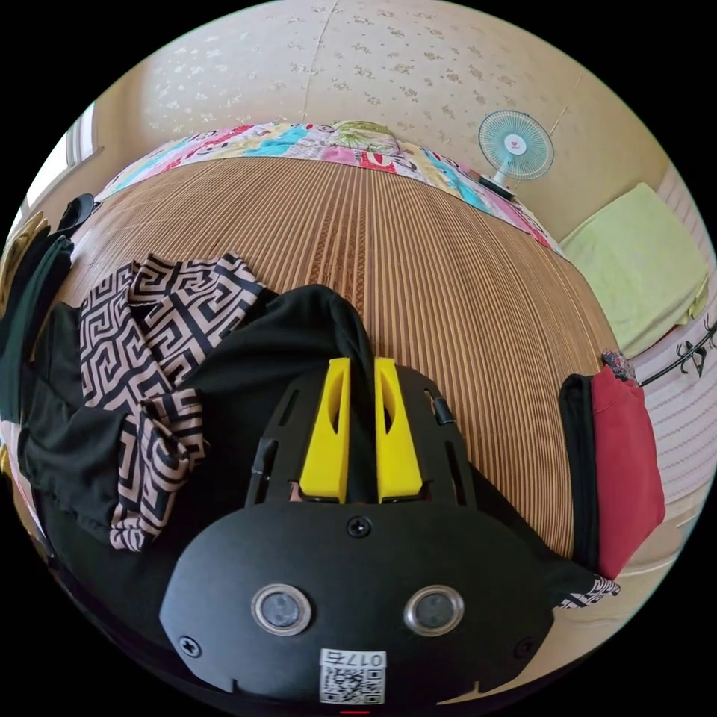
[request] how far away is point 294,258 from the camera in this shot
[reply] 0.216 metres
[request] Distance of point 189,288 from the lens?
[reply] 0.167 metres
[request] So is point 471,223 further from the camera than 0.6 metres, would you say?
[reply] no
